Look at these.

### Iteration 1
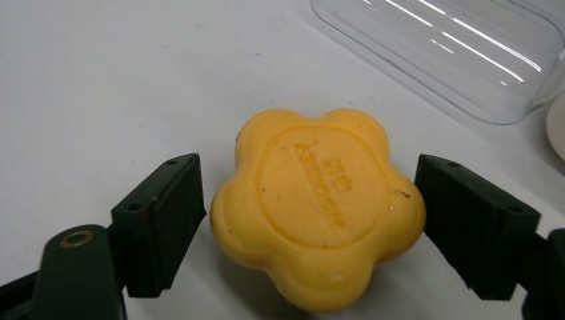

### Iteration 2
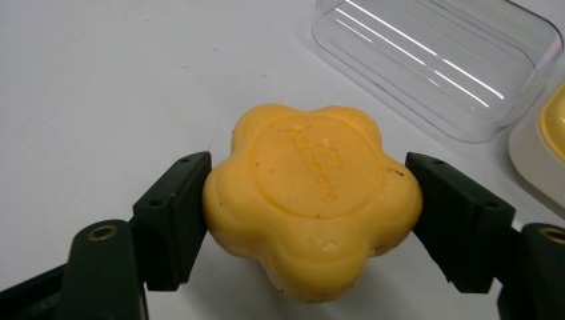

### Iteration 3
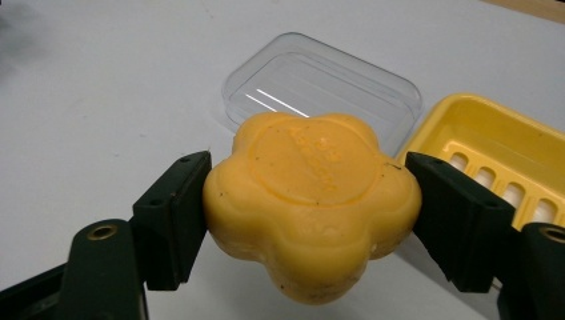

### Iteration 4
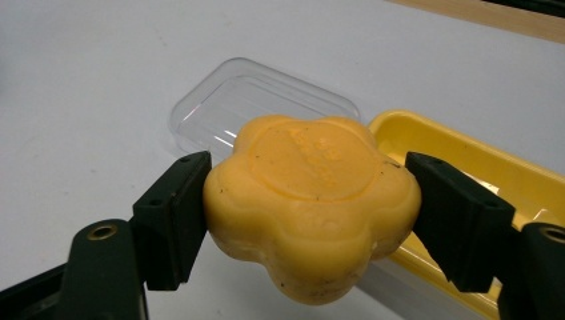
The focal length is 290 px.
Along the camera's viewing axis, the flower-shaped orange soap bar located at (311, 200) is 7.0 centimeters out.
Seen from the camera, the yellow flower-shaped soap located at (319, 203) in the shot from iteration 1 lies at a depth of 7.9 centimeters.
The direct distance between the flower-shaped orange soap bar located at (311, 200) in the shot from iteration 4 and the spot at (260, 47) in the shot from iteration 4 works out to 25.3 centimeters.
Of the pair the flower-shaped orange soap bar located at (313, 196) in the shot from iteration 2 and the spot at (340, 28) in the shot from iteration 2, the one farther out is the spot at (340, 28) in the shot from iteration 2.
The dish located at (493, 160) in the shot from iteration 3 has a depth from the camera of 18.4 centimeters.
